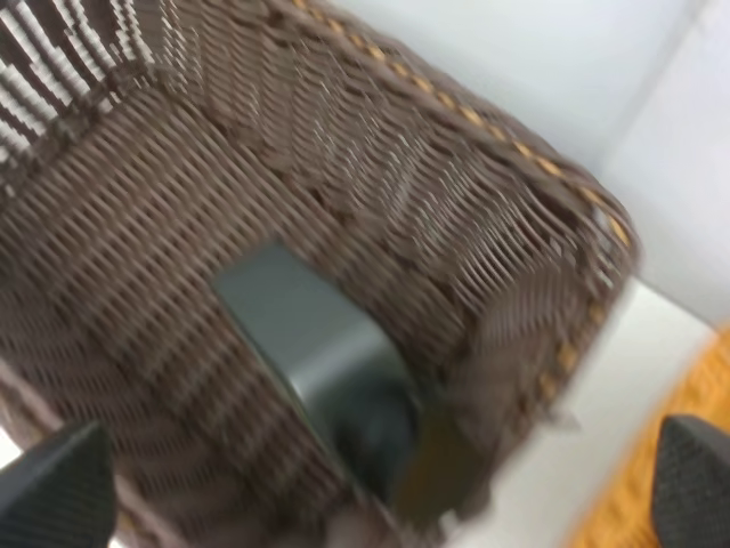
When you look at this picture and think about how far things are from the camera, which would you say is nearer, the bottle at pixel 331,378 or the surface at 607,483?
The bottle at pixel 331,378.

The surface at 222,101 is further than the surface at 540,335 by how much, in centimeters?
About 8.8 centimetres.

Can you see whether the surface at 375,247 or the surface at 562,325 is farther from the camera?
The surface at 375,247.

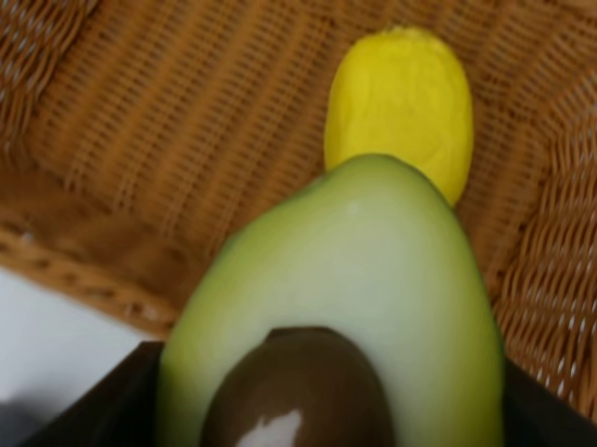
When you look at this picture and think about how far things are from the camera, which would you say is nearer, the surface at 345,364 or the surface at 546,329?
The surface at 345,364.

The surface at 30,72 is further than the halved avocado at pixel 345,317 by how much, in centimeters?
About 15.9 centimetres.

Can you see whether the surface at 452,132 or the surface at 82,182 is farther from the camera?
The surface at 82,182.

